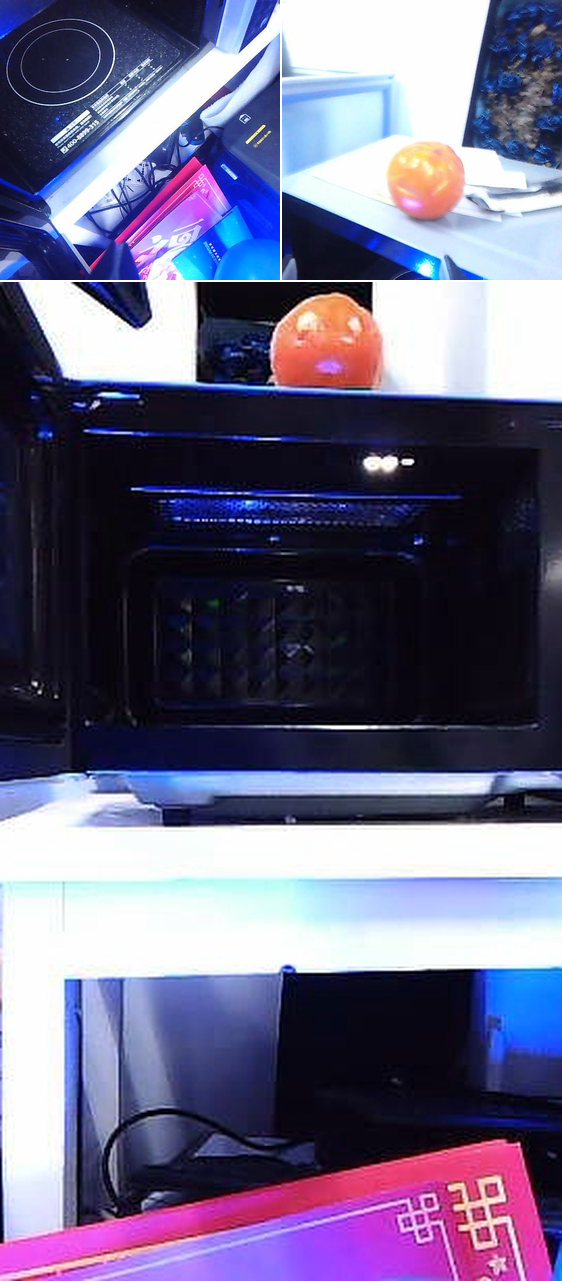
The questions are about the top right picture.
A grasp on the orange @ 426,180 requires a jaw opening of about 2.9 in.
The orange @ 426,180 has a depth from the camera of 9.7 in.
